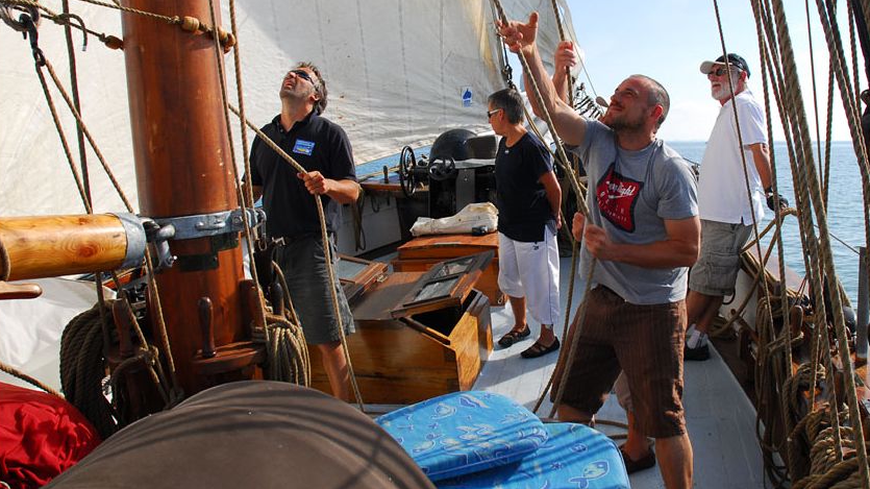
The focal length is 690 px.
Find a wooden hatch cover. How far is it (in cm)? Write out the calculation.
Location: (443, 285)
Endpoints: (391, 315), (492, 254)
Span in the image = sqrt((492 - 391)^2 + (315 - 254)^2) = 118 px
True span: about 71.3 cm
Distance = focal length * true span / span in the image = 690 * 71.3 / 118 = 416.9 cm
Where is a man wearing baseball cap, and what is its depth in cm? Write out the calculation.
Location: (726, 194)
Endpoints: (704, 359), (745, 59)
Span in the image = sqrt((745 - 704)^2 + (359 - 59)^2) = 303 px
True span: about 166.2 cm
Distance = focal length * true span / span in the image = 690 * 166.2 / 303 = 378.5 cm
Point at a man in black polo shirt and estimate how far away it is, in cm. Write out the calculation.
Location: (301, 208)
Endpoints: (295, 66), (340, 397)
Span in the image = sqrt((340 - 295)^2 + (397 - 66)^2) = 334 px
True span: about 155.8 cm
Distance = focal length * true span / span in the image = 690 * 155.8 / 334 = 321.9 cm
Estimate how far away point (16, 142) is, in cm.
464.4
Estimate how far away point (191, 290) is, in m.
2.148
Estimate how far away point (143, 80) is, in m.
2.044
